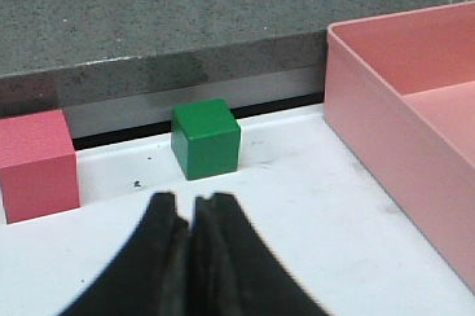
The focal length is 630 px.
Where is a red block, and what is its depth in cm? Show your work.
Pixel: (34, 149)
Edges: (27, 115), (46, 214)
Apparent span = sqrt((46 - 27)**2 + (214 - 115)**2) = 101 px
Physical span ~ 8.3 cm
Distance from the camera = focal length * physical span / apparent span = 630 * 8.3 / 101 = 51.8 cm
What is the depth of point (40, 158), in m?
0.489
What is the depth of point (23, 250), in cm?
49.3
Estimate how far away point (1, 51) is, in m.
0.548
